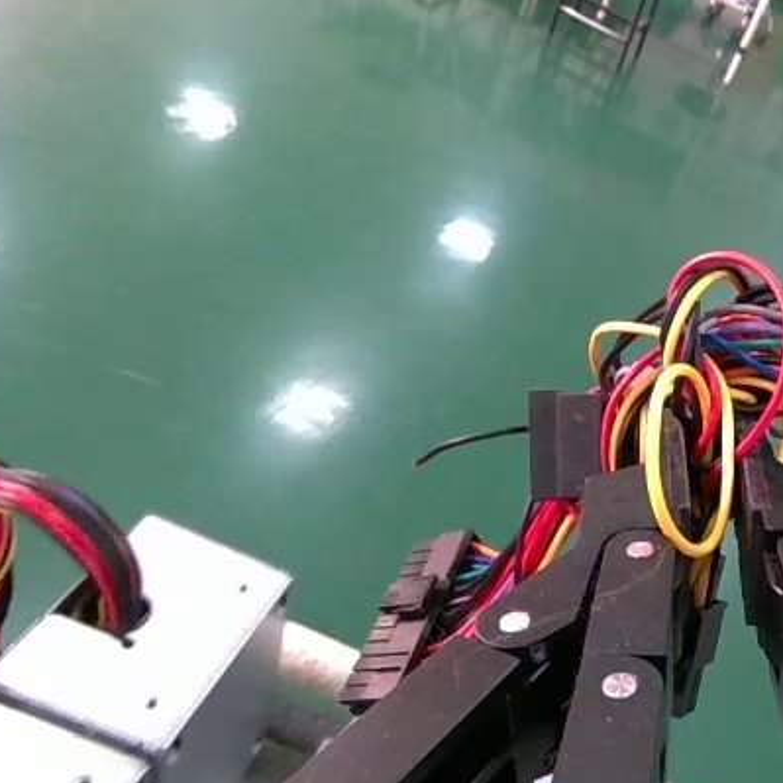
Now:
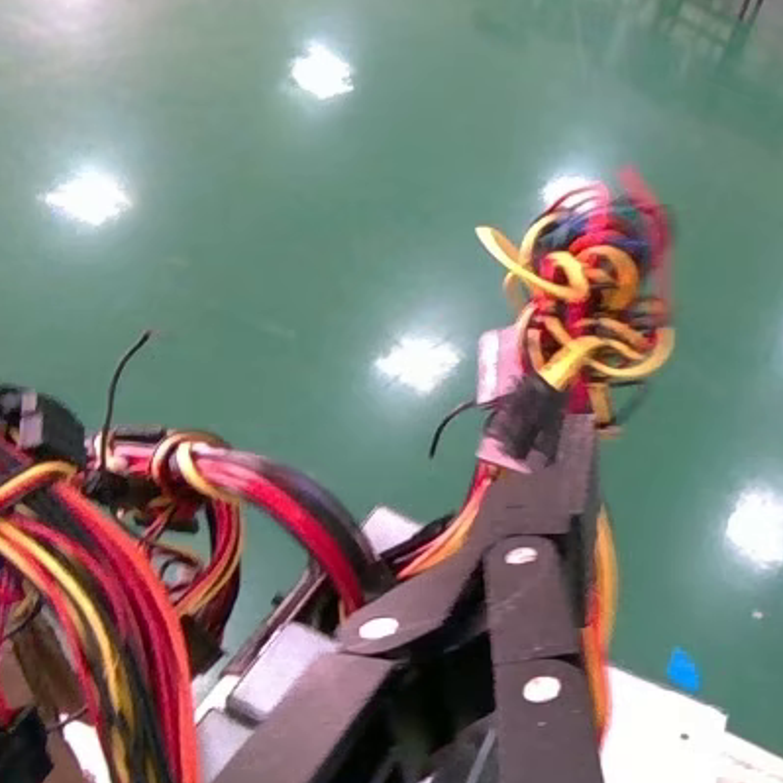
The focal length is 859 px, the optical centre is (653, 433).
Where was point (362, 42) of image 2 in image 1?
[241, 90]
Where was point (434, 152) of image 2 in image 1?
[313, 197]
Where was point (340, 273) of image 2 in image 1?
[212, 318]
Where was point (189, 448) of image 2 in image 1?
out of view
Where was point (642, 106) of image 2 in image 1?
[526, 153]
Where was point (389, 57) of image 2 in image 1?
[270, 104]
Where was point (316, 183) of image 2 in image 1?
[189, 228]
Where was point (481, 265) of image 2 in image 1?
[361, 308]
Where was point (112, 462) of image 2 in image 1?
out of view
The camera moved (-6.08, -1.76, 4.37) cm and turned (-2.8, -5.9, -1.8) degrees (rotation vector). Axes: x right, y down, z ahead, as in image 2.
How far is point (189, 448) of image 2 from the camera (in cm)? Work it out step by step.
Same point in image 1: out of view, so can't triangulate
Depth ~ 29.5 cm
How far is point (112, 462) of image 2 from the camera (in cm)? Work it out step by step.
Same point in image 1: out of view, so can't triangulate
Depth ~ 28.9 cm
